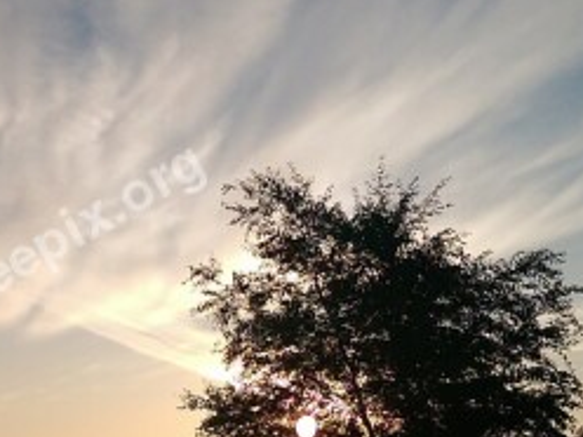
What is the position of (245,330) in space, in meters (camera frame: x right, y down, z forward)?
(-0.99, 2.35, 17.21)

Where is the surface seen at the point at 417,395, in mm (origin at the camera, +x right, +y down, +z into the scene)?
(2414, 3545, 16720)

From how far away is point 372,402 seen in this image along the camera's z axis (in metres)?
16.8

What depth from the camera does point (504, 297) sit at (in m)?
18.1

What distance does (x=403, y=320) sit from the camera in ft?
56.4

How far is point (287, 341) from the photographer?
1691 centimetres

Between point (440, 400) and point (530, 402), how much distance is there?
180 cm

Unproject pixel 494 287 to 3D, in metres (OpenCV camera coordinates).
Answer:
(4.09, 1.51, 18.13)

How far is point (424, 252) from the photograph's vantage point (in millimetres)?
18075

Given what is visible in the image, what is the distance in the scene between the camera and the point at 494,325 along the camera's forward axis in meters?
17.8

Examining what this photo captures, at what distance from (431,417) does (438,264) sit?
325cm

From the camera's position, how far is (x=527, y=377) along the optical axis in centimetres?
1763

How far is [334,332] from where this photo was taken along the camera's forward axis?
670 inches

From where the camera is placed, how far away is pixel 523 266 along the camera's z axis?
729 inches

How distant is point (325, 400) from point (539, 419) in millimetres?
4226
